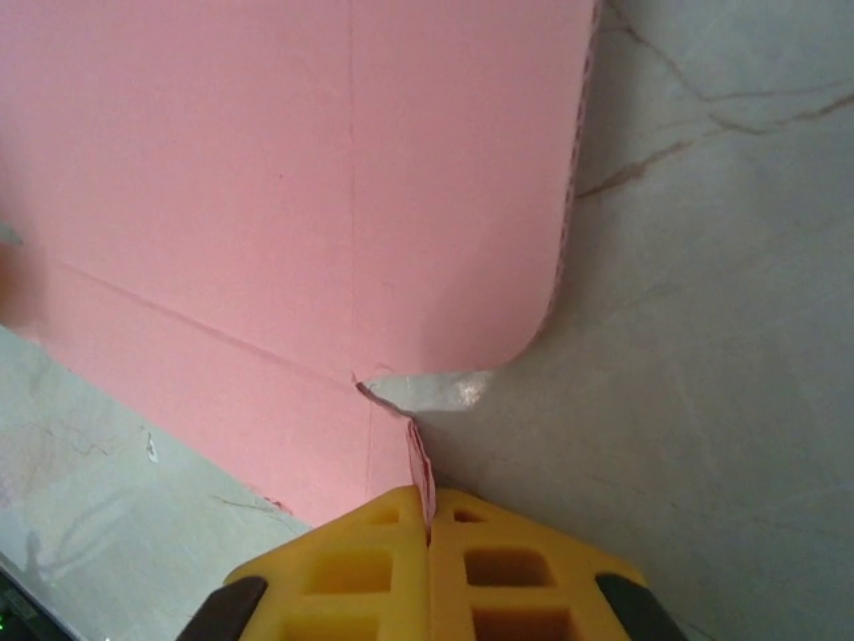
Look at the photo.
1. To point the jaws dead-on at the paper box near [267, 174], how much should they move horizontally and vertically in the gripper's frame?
You'd move 2.9 centimetres to the left and 5.5 centimetres up.
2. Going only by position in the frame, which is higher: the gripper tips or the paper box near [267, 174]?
In the frame, the paper box near [267, 174] appears higher than the gripper tips.
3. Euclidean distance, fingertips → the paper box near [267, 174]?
That's about 6.8 centimetres.
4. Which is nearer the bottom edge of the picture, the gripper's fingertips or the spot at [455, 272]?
The gripper's fingertips are nearer the bottom of the picture than the spot at [455, 272].
